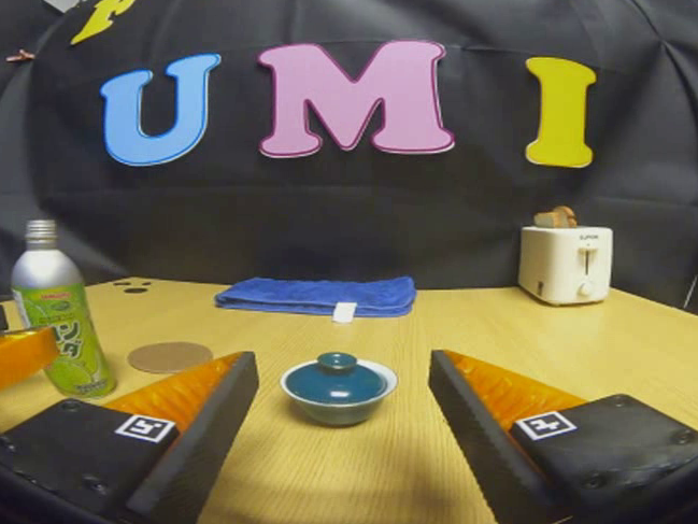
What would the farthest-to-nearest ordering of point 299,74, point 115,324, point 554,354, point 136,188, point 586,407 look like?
1. point 136,188
2. point 299,74
3. point 115,324
4. point 554,354
5. point 586,407

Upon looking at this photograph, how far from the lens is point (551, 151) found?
56.3 cm

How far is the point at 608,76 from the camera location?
47.3 cm

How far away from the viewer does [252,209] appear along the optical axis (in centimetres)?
67.9

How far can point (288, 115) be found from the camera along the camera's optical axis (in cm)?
60.1

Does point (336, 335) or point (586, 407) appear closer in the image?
point (586, 407)

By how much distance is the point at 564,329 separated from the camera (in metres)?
0.403

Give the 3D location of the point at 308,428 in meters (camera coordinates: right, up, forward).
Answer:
(-0.030, -0.143, 0.229)

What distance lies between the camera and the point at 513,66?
51.8cm

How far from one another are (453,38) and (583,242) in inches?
19.87

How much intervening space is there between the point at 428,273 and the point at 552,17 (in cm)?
72.8

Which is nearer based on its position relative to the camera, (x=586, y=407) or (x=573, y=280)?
(x=586, y=407)

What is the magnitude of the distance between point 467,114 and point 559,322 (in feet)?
1.481

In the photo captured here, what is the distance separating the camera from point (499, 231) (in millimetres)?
654

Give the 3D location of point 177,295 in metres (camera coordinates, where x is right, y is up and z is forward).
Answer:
(-0.356, -0.086, 0.651)

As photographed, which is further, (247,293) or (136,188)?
(136,188)

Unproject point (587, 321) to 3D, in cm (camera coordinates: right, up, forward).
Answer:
(35.6, -11.0, 41.7)

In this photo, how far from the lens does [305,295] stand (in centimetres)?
62.0

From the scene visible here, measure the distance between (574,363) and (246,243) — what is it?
64.1 centimetres

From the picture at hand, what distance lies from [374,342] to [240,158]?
0.484 m

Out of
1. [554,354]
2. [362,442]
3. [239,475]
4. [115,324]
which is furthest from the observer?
[115,324]

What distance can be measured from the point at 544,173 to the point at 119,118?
3.169ft

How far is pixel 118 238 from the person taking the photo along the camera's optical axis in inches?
28.81
